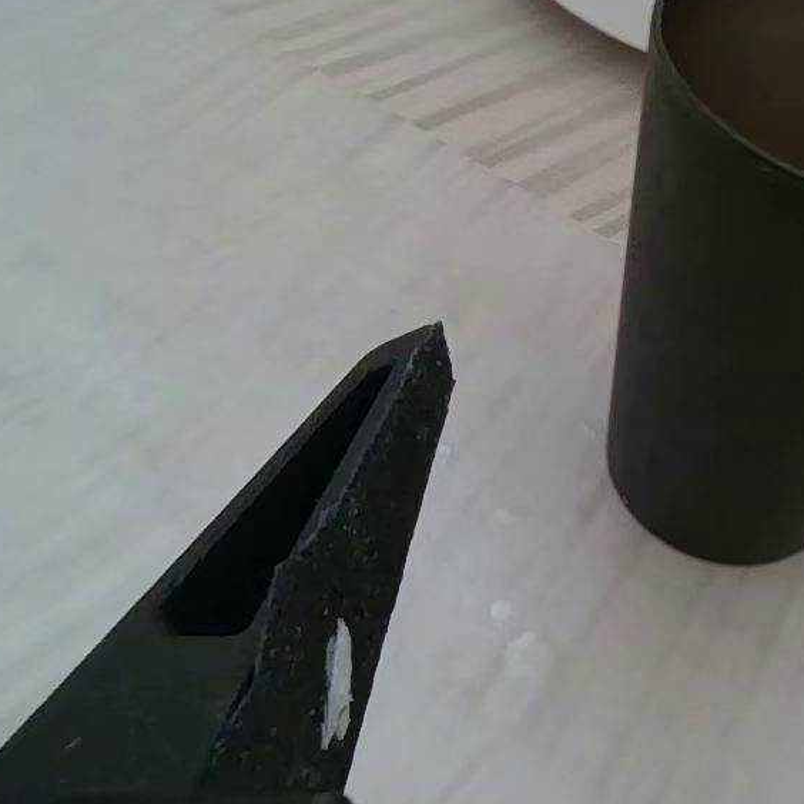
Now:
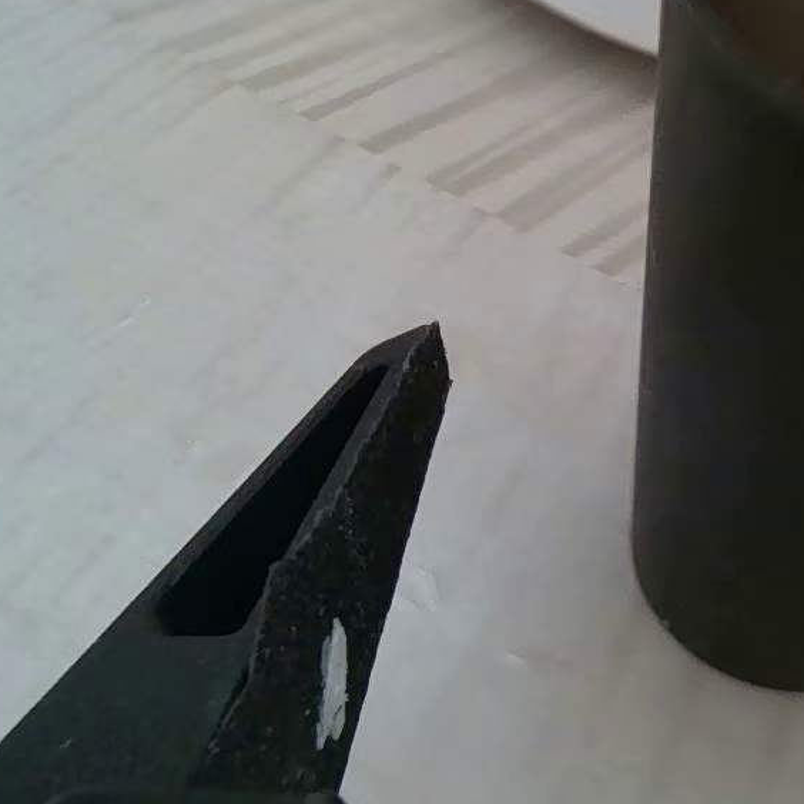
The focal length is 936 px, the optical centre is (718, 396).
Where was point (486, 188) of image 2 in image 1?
[514, 163]
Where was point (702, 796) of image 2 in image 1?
[633, 620]
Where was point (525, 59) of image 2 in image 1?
[555, 58]
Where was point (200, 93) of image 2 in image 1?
[288, 76]
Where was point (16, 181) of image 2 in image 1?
[144, 139]
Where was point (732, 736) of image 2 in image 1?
[662, 582]
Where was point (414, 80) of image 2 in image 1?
[462, 72]
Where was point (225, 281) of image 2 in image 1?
[301, 224]
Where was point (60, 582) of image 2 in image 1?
[170, 431]
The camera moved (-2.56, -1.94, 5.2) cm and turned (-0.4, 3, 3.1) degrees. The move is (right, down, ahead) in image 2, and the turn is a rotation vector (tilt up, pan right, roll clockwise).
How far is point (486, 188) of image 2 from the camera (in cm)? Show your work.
In image 1: (514, 163)
Lens distortion: small
Without the rotation = (514, 163) rotated by (0.4, -3, -3.1) degrees = (449, 166)
Shift in x = 449 - 486 = -37 px
Pixels from centre = 449 - 718 = -269 px
Depth = (focal length * move right - pixels from centre * move ahead) / shift = (936 * (-2.56) - (-269) * 5.2) / (-37) = (-2396.16 - (-1398.8)) / (-37) = -997.36 / (-37) = 27.0 cm
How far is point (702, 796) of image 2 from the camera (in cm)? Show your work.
In image 1: (633, 620)
Lens distortion: small
Without the rotation = (633, 620) rotated by (0.4, -3, -3.1) degrees = (596, 620)
Shift in y = 620 - 796 = -176 px
Pixels from centre = 620 - 396 = 224 px
Depth = (focal length * move down - pixels from centre * move ahead) / shift = (936 * (-1.94) - 224 * 5.2) / (-176) = (-1815.84 - 1164.8) / (-176) = -2980.64 / (-176) = 16.9 cm
